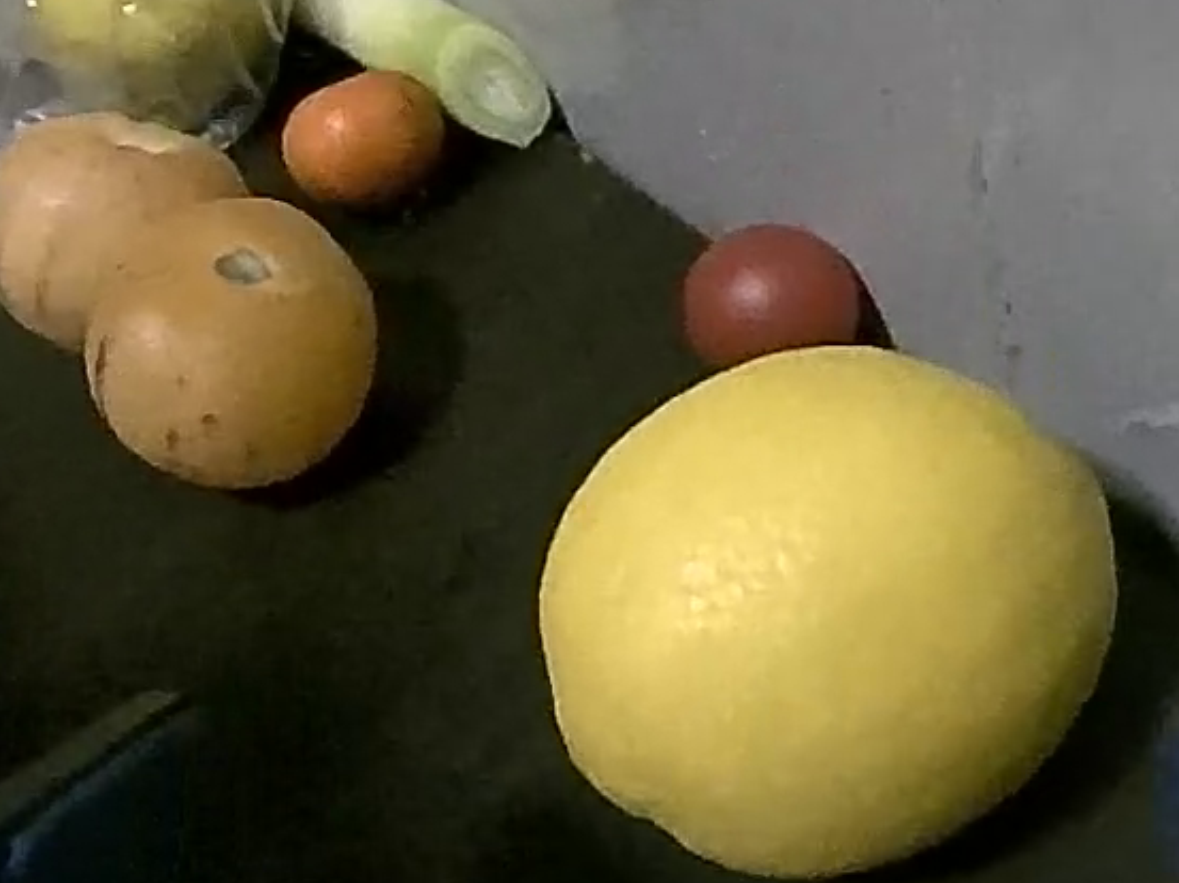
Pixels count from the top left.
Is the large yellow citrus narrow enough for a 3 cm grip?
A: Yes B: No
B
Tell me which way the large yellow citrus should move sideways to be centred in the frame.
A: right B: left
B
